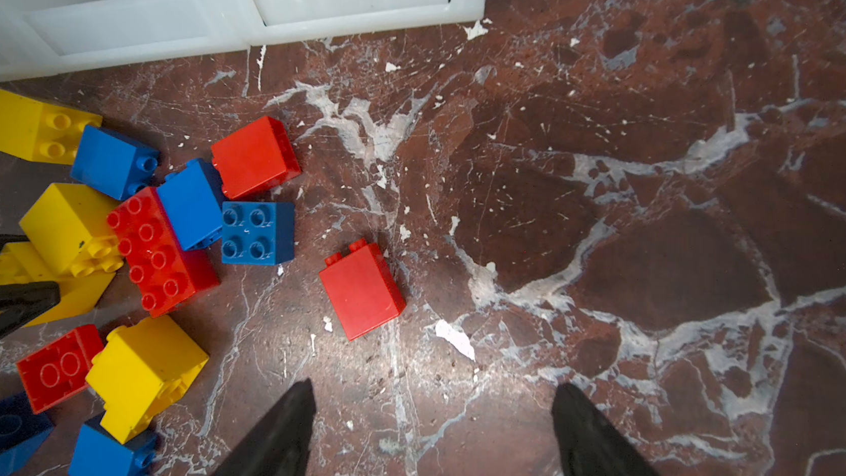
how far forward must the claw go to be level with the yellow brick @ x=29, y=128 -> 128 mm
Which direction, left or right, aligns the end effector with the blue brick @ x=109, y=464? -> left
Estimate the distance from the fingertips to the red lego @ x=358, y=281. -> 94 mm
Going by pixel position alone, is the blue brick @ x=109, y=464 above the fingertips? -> no
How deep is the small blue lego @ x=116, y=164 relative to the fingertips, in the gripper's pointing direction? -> 129 mm
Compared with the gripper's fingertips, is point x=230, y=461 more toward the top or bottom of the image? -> bottom
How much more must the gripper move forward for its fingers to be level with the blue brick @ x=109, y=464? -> 55 mm
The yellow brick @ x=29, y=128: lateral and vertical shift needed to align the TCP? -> left by 222 mm; up by 37 mm
